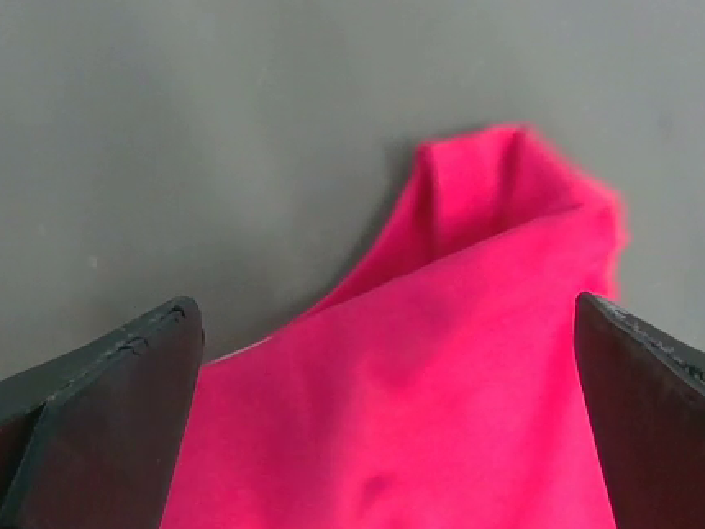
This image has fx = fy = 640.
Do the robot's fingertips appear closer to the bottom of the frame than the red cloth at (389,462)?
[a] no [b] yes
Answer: [a] no
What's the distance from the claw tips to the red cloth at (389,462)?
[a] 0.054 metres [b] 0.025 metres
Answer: [a] 0.054 metres
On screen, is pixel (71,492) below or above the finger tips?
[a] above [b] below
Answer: [b] below
